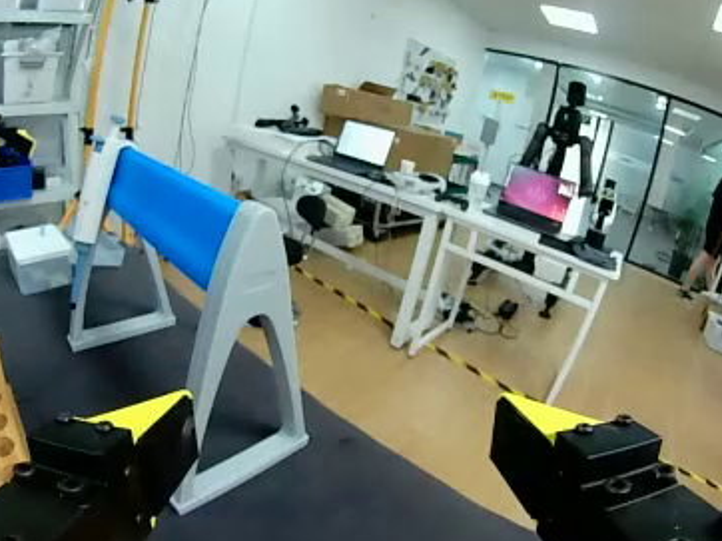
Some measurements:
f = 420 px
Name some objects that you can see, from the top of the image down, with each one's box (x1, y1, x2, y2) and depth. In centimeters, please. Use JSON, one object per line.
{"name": "white storage bin", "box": [2, 50, 62, 104], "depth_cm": 129.7}
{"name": "laptop", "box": [309, 120, 395, 176], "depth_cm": 226.1}
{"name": "white desk", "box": [225, 126, 449, 347], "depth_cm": 226.7}
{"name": "laptop", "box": [491, 166, 576, 236], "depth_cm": 187.4}
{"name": "white plastic container", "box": [4, 224, 74, 295], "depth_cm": 54.4}

